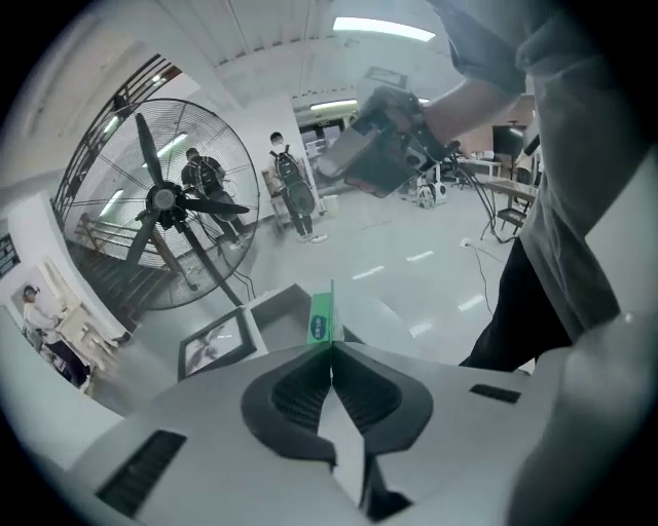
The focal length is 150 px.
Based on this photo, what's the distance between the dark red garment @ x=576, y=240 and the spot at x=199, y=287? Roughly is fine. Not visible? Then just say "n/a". n/a
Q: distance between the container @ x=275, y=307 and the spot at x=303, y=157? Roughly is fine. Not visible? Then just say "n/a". 3.36 metres.
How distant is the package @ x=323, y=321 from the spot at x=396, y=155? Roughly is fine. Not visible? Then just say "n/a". 0.21 metres.
